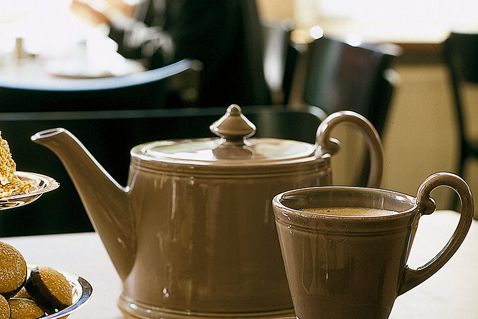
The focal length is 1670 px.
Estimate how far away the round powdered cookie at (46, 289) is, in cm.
102.5
